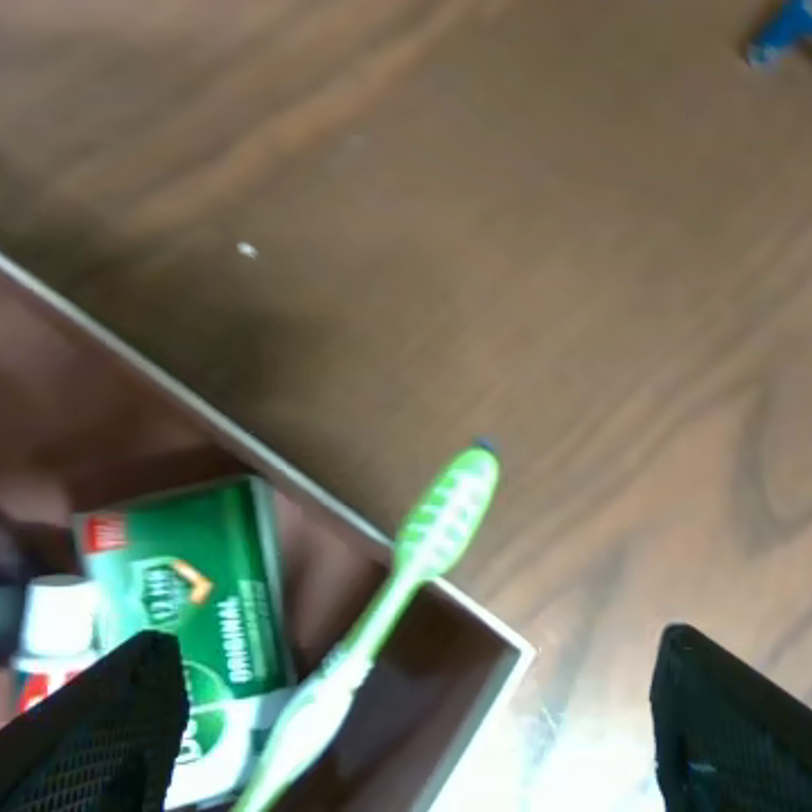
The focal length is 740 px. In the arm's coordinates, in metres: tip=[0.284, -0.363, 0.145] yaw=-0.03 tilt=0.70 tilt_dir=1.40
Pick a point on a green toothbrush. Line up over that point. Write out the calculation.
Green toothbrush: pixel (400, 580)
Spot straight below the gripper: (340, 617)
Offset right in the image: about 0.008 m
Offset up in the image: about 0.012 m
Image right, in the arm's axes = (cos(yaw), sin(yaw)) = (cos(-0.03), sin(-0.03)) = (1.000, -0.030)
Image up, in the arm's axes = (-sin(yaw), cos(yaw)) = (0.030, 1.000)
Move = offset right * image right + offset up * image up = 0.008 * (1.000, -0.030) + 0.012 * (0.030, 1.000) = (0.008, 0.012) m
New position = tip + move = (0.284, -0.363) + (0.008, 0.012) = (0.292, -0.351) m
Length of the move = sqrt(0.008^2 + 0.012^2) = 0.014 m
Already lined up (within 0.02 m)? 0.014 < 0.02, so yes
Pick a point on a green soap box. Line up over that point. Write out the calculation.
Green soap box: pixel (204, 621)
Spot straight below the gripper: (340, 617)
Offset right in the image: about -0.039 m
Offset up in the image: about 0.000 m
Image right, in the arm's axes = (cos(yaw), sin(yaw)) = (cos(-0.03), sin(-0.03)) = (1.000, -0.030)
Image up, in the arm's axes = (-sin(yaw), cos(yaw)) = (0.030, 1.000)
Move = offset right * image right + offset up * image up = -0.039 * (1.000, -0.030) + 0.000 * (0.030, 1.000) = (-0.039, 0.001) m
New position = tip + move = (0.284, -0.363) + (-0.039, 0.001) = (0.245, -0.362) m
Length of the move = sqrt((-0.039)^2 + 0.001^2) = 0.039 m
Already lined up (within 0.02 m)? 0.039 >= 0.02, so no
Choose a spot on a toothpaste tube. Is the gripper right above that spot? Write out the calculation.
Toothpaste tube: pixel (43, 655)
Spot straight below the gripper: (340, 617)
Offset right in the image: about -0.082 m
Offset up in the image: about -0.009 m
Image right, in the arm's axes = (cos(yaw), sin(yaw)) = (cos(-0.03), sin(-0.03)) = (1.000, -0.030)
Image up, in the arm's axes = (-sin(yaw), cos(yaw)) = (0.030, 1.000)
Move = offset right * image right + offset up * image up = -0.082 * (1.000, -0.030) + (-0.009) * (0.030, 1.000) = (-0.082, -0.007) m
New position = tip + move = (0.284, -0.363) + (-0.082, -0.007) = (0.202, -0.370) m
Length of the move = sqrt((-0.082)^2 + (-0.007)^2) = 0.082 m
Lined up (within 0.02 m)? 0.082 >= 0.02, so no
